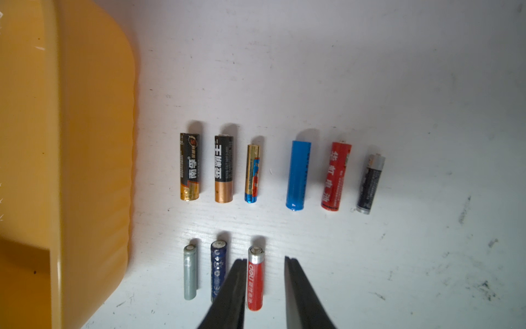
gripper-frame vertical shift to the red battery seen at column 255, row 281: down by 0.06 m
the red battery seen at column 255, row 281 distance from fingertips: 0.06 m
